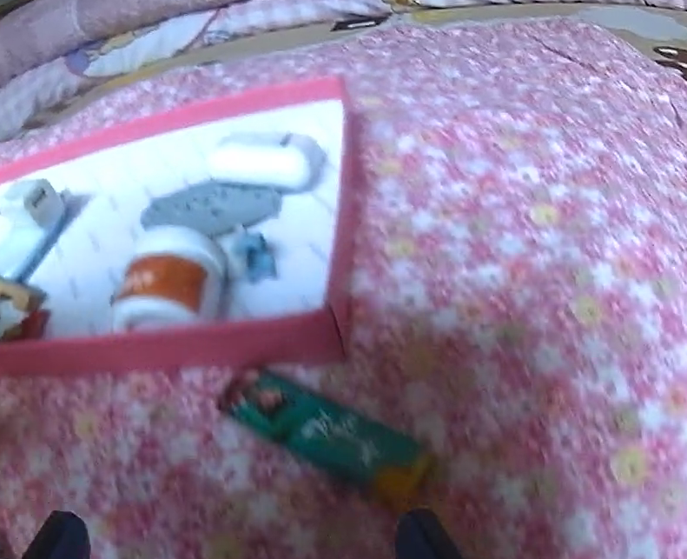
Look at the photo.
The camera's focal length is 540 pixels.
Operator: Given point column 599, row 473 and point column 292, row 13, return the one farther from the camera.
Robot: point column 292, row 13
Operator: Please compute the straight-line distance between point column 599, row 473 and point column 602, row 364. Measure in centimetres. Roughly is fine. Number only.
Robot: 4
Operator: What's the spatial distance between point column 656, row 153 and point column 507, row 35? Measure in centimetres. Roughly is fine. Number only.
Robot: 27
